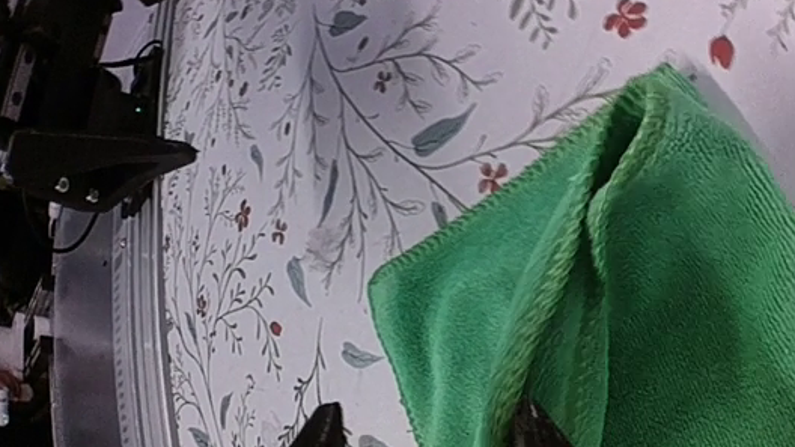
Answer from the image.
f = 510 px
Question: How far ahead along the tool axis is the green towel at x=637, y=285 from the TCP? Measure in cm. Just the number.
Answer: 4.0

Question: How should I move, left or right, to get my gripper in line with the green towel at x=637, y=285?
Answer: right

